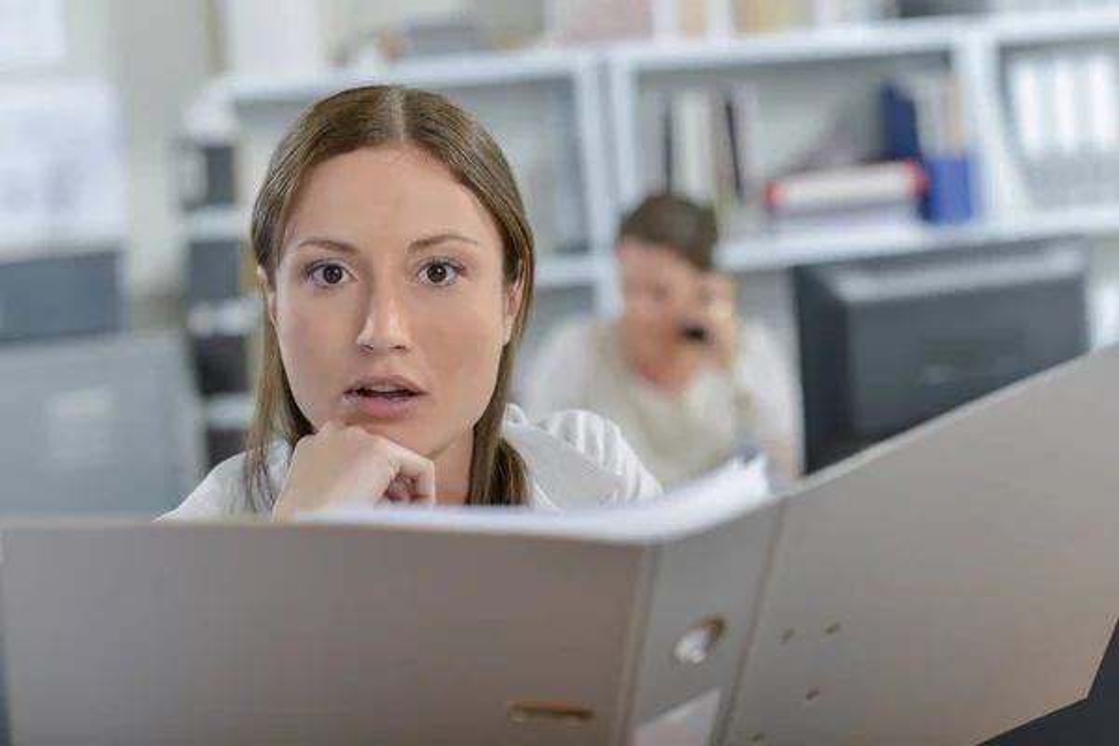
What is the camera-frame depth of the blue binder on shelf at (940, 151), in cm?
390.0
